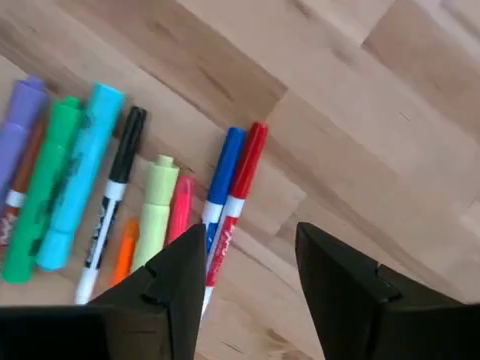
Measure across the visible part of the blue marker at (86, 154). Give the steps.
Real span ≈ 12.1 cm
Edges: (46, 270), (110, 87)
Span in pixels = sqrt((110 - 46)^2 + (270 - 87)^2) = 194 px
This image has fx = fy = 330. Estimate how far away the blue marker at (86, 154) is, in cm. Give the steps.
Distance from the camera = focal length * real span / span in pixels = 330 * 12.1 / 194 = 20.6 cm
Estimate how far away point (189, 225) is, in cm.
21.3
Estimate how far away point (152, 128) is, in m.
0.205
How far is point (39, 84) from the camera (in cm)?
19.4
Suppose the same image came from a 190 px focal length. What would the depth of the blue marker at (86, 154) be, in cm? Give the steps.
Distance from the camera = focal length * real span / span in pixels = 190 * 12.1 / 194 = 11.9 cm
